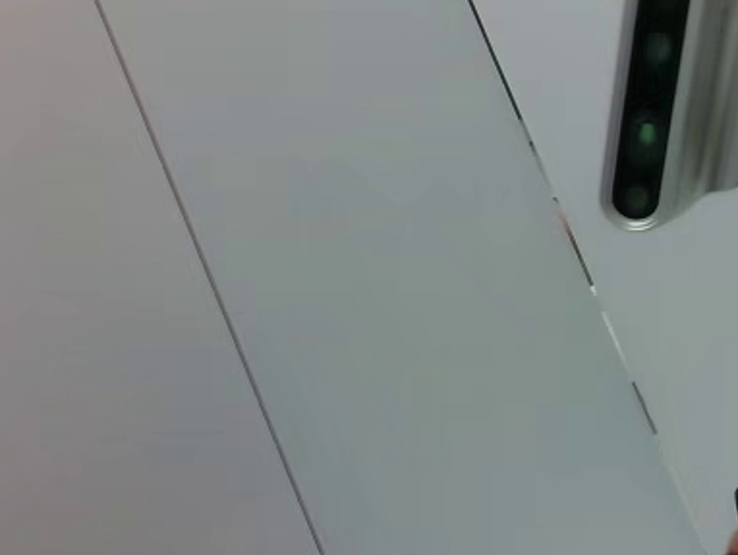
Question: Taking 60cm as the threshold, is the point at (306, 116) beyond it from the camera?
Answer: yes

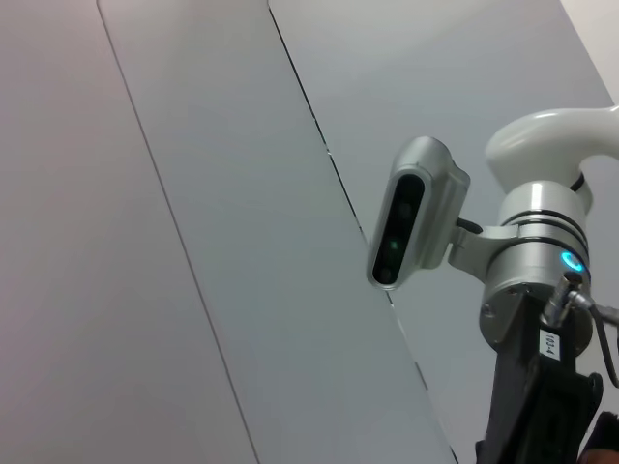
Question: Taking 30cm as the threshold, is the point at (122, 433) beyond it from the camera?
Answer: yes

